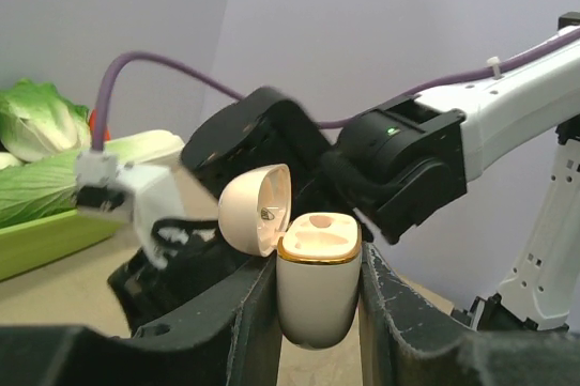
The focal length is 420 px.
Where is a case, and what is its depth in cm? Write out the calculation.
Position in the image: (315, 302)
Endpoints: (253, 170), (350, 325)
Span in pixels = √((350 - 253)² + (325 - 170)²) = 183 px
Physical span ≈ 4.8 cm
Distance from the camera = focal length × physical span / span in pixels = 420 × 4.8 / 183 = 11.0 cm
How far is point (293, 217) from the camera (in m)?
0.23
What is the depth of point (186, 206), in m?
0.76
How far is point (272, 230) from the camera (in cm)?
11.8
